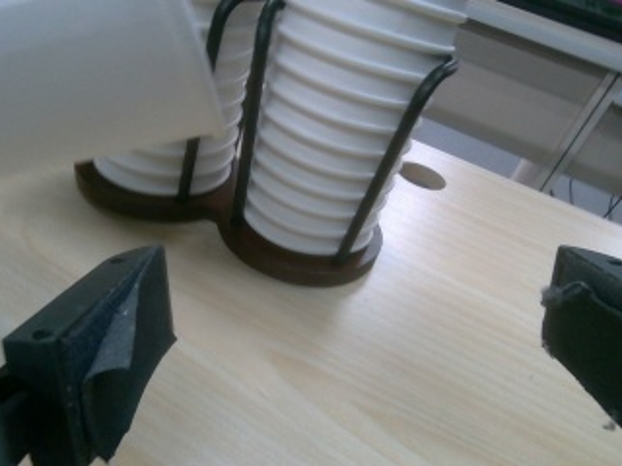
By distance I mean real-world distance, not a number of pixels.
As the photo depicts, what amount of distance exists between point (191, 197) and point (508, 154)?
1.557 metres

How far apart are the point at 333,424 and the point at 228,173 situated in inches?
6.45

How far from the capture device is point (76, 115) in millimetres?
107

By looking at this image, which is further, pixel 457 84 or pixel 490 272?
pixel 457 84

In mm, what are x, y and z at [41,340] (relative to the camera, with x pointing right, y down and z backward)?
(-38, 15, -60)

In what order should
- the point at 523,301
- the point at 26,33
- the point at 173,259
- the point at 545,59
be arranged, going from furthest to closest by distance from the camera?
the point at 545,59, the point at 523,301, the point at 173,259, the point at 26,33

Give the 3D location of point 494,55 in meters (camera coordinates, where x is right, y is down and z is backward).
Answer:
(0.612, -0.593, -1.394)

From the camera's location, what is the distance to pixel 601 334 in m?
0.073

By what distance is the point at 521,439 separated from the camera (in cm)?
18.9

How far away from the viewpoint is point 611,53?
1206 millimetres

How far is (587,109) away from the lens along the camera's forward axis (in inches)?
53.60

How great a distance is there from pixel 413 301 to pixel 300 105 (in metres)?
0.131

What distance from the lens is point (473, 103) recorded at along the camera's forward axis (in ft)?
4.906

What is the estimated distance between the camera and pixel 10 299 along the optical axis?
188 mm

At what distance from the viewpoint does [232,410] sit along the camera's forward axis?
0.171 meters

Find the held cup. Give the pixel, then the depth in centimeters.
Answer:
(51, 88), 10.1 centimeters

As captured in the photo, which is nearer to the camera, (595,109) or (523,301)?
(523,301)

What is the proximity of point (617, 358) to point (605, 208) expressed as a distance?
175.6 cm
